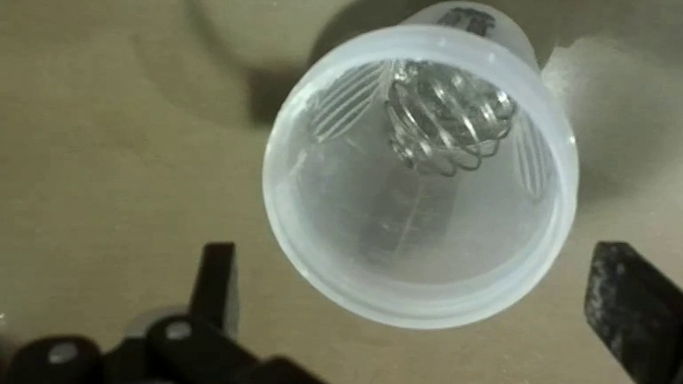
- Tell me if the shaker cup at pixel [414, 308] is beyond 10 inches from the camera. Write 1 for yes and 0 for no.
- 0
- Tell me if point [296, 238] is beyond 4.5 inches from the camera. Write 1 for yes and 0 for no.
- 1
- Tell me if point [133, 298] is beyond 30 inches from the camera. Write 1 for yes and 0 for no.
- 0
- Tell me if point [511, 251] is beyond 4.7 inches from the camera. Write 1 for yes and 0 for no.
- 1
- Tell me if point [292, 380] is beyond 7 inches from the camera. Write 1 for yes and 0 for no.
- 0
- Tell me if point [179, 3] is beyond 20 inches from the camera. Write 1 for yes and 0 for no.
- 0
